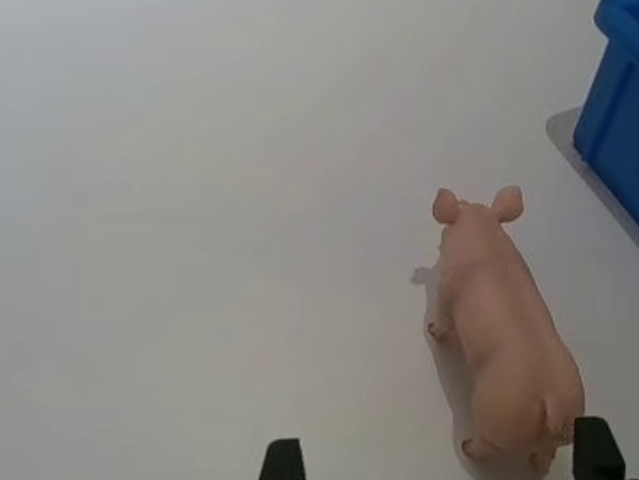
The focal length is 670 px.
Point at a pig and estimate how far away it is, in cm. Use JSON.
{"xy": [502, 340], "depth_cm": 18.9}
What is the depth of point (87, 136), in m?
0.266
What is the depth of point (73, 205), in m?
0.245
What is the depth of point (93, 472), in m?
0.188
